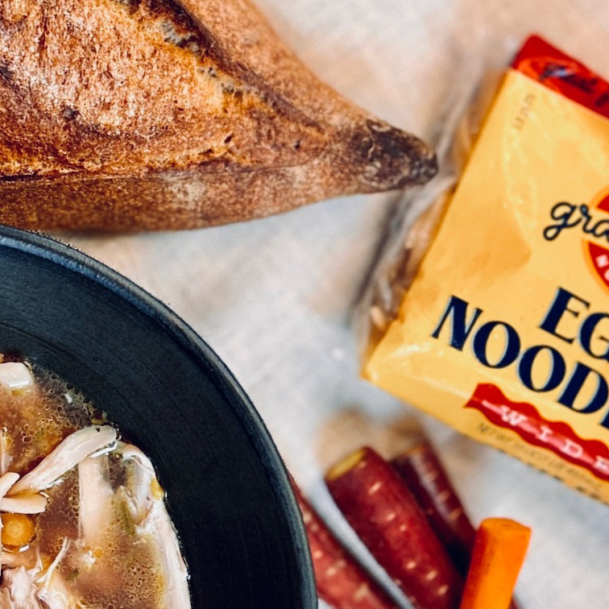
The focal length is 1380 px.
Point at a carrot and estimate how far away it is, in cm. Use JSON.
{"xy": [437, 499], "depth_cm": 39.6}
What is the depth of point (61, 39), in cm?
33.7
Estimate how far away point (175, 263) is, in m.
0.40
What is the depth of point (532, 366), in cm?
38.7
